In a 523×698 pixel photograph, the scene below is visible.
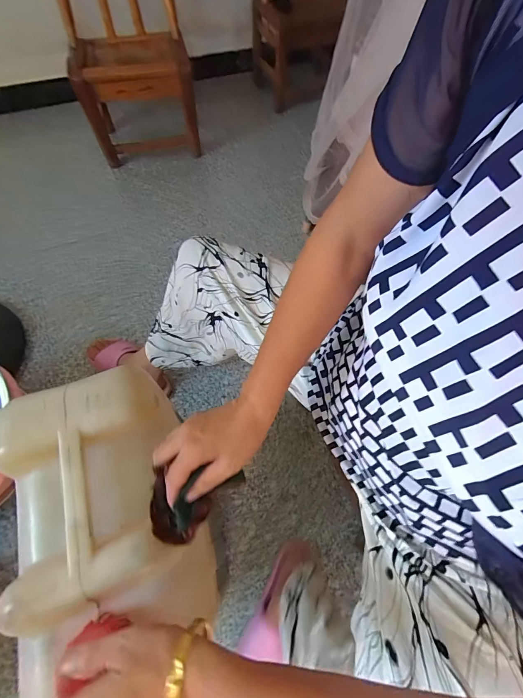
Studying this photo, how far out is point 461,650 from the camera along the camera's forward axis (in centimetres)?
32.1

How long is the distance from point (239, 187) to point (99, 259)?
1.864ft

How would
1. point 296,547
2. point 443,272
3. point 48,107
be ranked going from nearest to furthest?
point 443,272
point 296,547
point 48,107

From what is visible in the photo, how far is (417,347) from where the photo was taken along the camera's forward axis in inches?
8.30

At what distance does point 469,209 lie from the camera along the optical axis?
0.16m

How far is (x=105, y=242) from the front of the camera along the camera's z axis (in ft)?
3.52

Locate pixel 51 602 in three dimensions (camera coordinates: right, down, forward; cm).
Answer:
(-19.0, 22.6, 33.0)

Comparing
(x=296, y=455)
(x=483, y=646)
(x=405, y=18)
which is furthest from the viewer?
(x=296, y=455)

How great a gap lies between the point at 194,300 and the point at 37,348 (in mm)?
589

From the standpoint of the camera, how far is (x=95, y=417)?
39.1 cm

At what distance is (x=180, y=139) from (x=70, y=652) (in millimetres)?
1421

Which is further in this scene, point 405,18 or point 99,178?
point 99,178

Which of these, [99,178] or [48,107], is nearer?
[99,178]

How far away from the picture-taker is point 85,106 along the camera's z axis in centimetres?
101.6

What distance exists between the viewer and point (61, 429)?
38.7 centimetres

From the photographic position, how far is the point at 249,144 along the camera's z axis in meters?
1.36

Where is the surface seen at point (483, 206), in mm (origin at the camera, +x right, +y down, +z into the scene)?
(108, -70, 153)

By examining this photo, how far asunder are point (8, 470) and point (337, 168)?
0.92 m

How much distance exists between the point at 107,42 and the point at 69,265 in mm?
812

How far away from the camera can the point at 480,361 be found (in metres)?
0.18

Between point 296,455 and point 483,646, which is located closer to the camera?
point 483,646

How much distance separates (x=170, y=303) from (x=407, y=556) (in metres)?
0.50

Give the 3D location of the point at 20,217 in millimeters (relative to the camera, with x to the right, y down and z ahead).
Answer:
(-810, -451, 1102)
